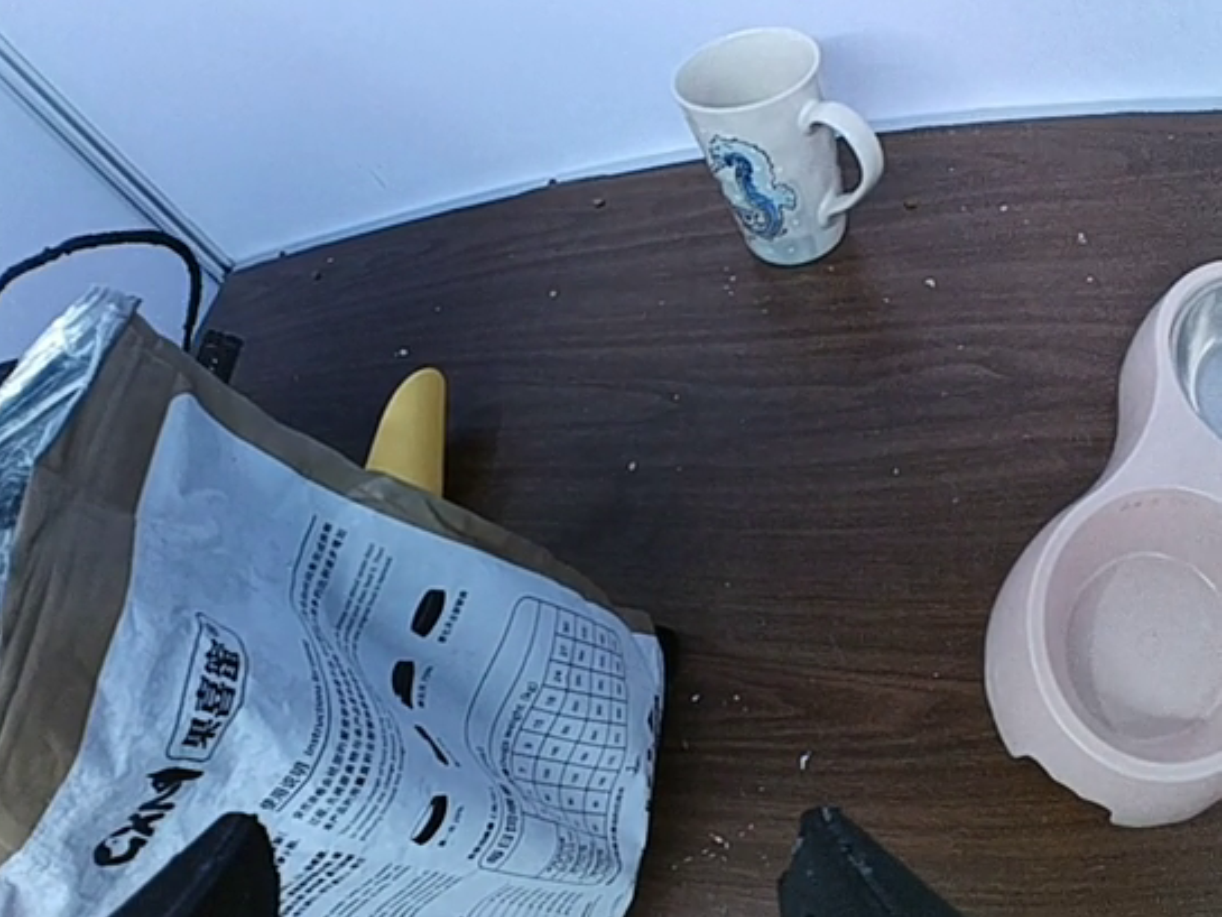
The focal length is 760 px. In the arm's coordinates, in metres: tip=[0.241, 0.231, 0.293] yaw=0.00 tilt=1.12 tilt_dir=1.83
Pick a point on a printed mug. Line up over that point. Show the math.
Printed mug: pixel (756, 108)
Spot straight below the gripper: (814, 889)
Offset right in the picture ≈ 0.076 m, ignoring height (the point only appears left of the landing spot because of the viewpoint)
Offset up in the picture ≈ 0.362 m
Picture right, in the arm's axes = (cos(yaw), sin(yaw)) = (cos(0.00), sin(0.00)) = (1.000, 0.000)
Picture up, in the arm's axes = (-sin(yaw), cos(yaw)) = (0.000, 1.000)
Move = offset right * picture right + offset up * picture up = 0.076 * (1.000, 0.000) + 0.362 * (0.000, 1.000) = (0.076, 0.362) m
Target = tip + move = (0.241, 0.231) + (0.076, 0.362) = (0.317, 0.593) m
Length of the move = sqrt(0.076^2 + 0.362^2) = 0.370 m
Lined up already (within 0.02 m)? 0.370 >= 0.02, so no
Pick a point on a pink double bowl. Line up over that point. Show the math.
Pink double bowl: pixel (1104, 633)
Spot straight below the gripper: (814, 889)
Offset right in the picture ≈ 0.160 m
Offset up in the picture ≈ 0.082 m
Picture right, in the arm's axes = (cos(yaw), sin(yaw)) = (cos(0.00), sin(0.00)) = (1.000, 0.000)
Picture up, in the arm's axes = (-sin(yaw), cos(yaw)) = (0.000, 1.000)
Move = offset right * picture right + offset up * picture up = 0.160 * (1.000, 0.000) + 0.082 * (0.000, 1.000) = (0.160, 0.082) m
Target = tip + move = (0.241, 0.231) + (0.160, 0.082) = (0.401, 0.313) m
Length of the move = sqrt(0.160^2 + 0.082^2) = 0.180 m
Lined up already (within 0.02 m)? 0.180 >= 0.02, so no
